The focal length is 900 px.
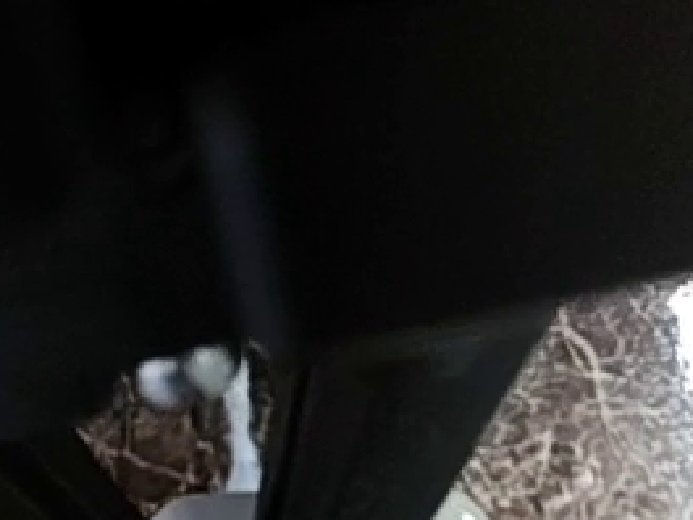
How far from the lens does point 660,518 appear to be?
12.0 centimetres

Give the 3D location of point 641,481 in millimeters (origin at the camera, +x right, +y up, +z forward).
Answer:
(43, -31, 123)

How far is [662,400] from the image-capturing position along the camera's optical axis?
12.8cm

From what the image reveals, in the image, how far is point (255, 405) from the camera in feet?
0.447

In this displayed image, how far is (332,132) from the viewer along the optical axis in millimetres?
22

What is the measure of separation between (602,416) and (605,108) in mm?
114

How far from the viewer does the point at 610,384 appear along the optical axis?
0.427 feet

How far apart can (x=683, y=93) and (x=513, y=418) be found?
4.46 inches

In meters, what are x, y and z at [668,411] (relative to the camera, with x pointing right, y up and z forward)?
(0.048, -0.022, 0.127)

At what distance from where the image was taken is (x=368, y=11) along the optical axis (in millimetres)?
21

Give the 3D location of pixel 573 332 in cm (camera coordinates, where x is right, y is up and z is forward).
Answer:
(3.5, -1.1, 13.5)

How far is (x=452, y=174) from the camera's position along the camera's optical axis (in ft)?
0.074

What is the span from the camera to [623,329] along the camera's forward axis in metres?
0.134

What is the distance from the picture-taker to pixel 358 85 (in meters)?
0.022

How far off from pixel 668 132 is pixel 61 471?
2.81 inches

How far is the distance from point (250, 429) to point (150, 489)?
0.018 meters
